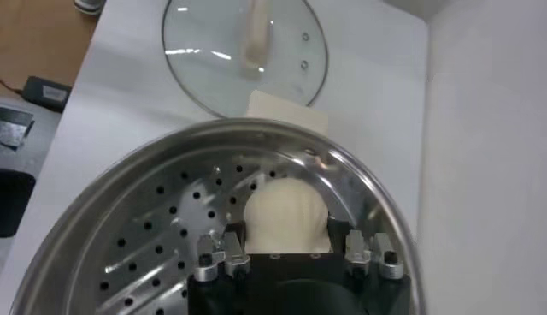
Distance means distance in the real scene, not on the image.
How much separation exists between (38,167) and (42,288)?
0.801 m

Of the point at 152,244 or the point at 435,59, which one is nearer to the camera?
the point at 152,244

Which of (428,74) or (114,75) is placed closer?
(114,75)

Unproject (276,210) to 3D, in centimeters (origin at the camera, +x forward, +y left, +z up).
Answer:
(22.2, -0.1, -3.8)

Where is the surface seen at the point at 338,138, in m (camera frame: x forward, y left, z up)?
(0.497, -0.110, 0.043)

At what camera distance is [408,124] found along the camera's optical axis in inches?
21.59

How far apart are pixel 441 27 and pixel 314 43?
0.979 ft

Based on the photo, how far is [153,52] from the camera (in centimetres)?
43.5

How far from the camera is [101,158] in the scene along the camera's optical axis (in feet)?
1.277

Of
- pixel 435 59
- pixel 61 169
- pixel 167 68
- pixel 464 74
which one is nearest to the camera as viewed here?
pixel 61 169

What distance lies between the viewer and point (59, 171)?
0.373 metres

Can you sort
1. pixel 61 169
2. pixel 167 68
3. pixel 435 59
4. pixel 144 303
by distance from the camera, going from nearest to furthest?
pixel 144 303, pixel 61 169, pixel 167 68, pixel 435 59

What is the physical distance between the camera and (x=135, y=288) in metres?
0.242

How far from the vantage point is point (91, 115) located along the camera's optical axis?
1.300ft

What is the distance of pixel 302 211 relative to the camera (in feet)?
0.732

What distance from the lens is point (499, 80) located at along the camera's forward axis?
44.2cm

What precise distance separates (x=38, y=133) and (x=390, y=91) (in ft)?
3.105

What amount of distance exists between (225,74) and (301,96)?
134 mm

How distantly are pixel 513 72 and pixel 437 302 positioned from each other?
0.379 metres

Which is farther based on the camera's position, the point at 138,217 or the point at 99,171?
the point at 99,171

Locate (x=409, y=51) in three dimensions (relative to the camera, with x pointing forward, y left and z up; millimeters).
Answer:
(583, -280, 231)

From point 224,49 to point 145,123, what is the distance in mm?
177

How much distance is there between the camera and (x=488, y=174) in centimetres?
42.5
